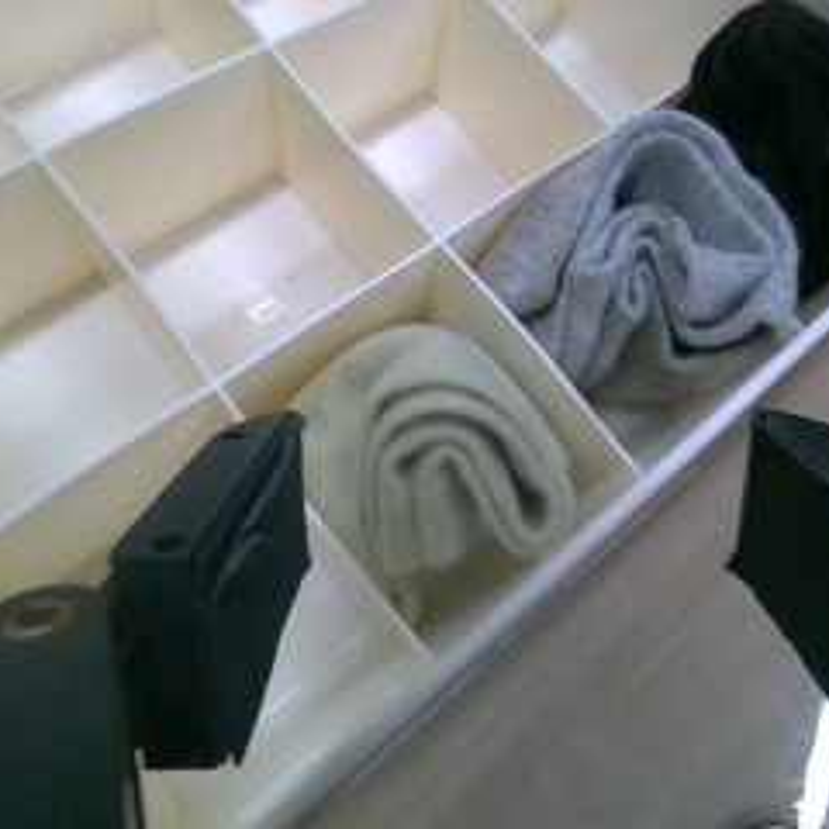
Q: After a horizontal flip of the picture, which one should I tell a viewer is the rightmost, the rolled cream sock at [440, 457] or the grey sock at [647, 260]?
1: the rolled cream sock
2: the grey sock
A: 1
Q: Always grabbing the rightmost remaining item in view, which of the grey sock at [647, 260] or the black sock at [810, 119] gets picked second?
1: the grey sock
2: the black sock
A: 1
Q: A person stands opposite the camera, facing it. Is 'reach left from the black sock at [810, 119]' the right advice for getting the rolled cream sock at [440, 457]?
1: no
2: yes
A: 1
